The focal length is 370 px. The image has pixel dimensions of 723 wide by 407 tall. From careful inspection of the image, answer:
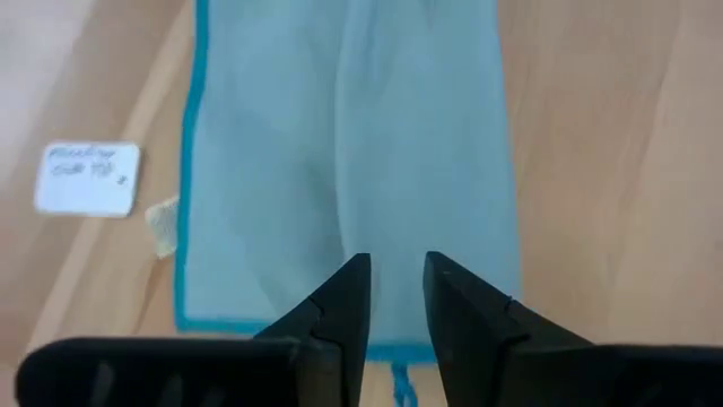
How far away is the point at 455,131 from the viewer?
0.164 m

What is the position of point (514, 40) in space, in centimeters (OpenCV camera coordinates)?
(7.0, -7.9, 17.1)

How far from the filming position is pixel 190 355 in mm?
34

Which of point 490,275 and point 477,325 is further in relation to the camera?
point 490,275

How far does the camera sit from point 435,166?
0.162m

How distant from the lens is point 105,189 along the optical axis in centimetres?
17.3

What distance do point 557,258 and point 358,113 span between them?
10.6 cm

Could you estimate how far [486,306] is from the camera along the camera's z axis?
7.1cm

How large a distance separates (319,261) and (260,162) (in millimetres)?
54

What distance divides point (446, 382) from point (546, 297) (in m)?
0.084

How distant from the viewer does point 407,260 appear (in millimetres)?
156

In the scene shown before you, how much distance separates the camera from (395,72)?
6.70 inches

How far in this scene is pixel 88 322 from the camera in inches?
6.37

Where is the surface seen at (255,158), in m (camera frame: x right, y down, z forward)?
(-0.050, -0.022, 0.169)

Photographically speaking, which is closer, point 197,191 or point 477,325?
point 477,325

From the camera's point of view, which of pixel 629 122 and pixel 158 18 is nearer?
pixel 629 122

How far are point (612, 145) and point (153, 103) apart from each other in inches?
8.48

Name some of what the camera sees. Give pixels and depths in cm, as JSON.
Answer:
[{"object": "microfiber towel", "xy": [351, 158], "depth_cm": 16.4}, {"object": "small label", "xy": [87, 179], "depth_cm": 17.5}]
